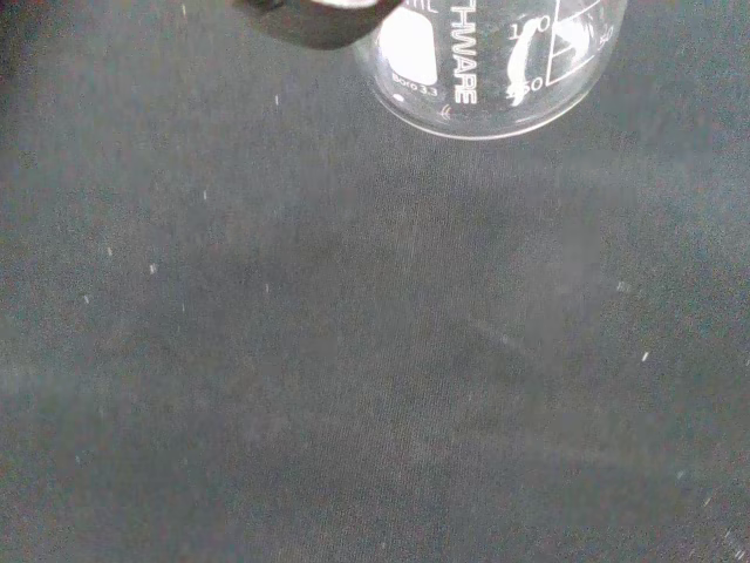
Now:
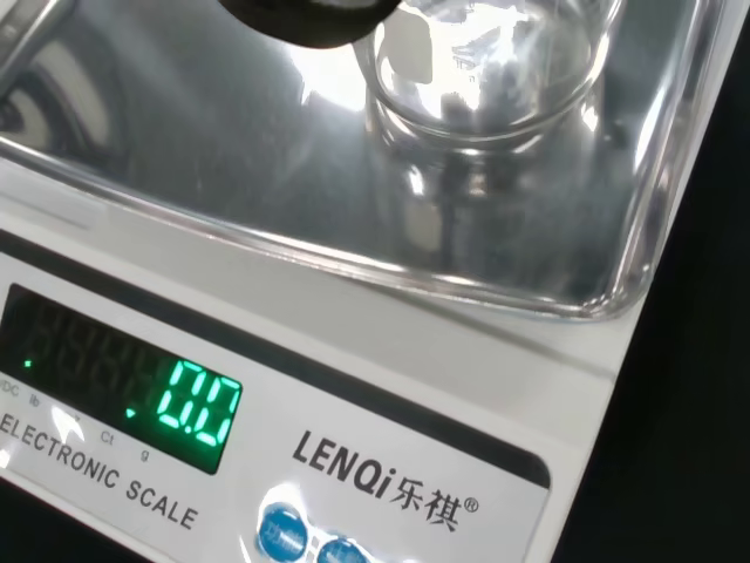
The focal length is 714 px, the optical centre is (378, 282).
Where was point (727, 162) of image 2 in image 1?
out of view
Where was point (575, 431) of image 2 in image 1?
out of view
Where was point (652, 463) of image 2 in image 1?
out of view
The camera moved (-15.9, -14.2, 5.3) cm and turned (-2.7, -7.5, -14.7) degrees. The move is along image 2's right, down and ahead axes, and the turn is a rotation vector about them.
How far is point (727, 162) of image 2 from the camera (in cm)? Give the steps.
Match in image 1: out of view, so can't triangulate
Estimated depth ~ 24.3 cm
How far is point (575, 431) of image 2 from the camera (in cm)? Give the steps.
Match in image 1: out of view, so can't triangulate
Estimated depth ~ 15.9 cm
